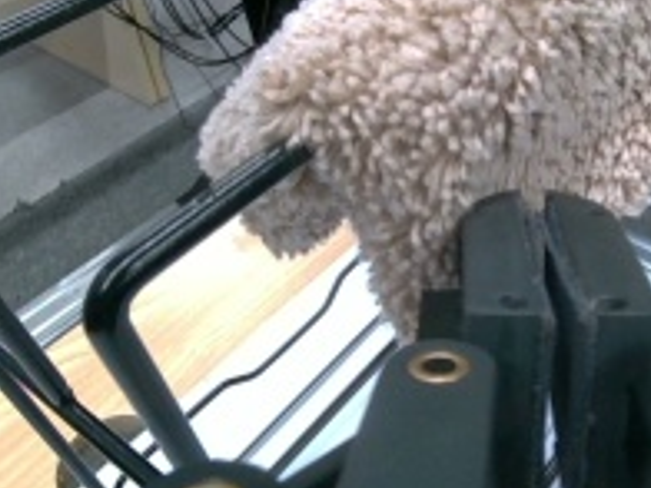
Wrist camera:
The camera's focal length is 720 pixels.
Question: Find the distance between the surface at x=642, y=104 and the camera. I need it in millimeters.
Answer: 134 millimeters

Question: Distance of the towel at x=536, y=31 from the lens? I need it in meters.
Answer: 0.123 meters

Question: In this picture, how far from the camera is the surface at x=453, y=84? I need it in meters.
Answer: 0.120 meters

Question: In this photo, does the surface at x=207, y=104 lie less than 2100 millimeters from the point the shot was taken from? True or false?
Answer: true

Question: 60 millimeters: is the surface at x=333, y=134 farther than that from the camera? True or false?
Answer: true

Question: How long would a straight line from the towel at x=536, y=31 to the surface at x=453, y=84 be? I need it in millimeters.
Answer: 20 millimeters

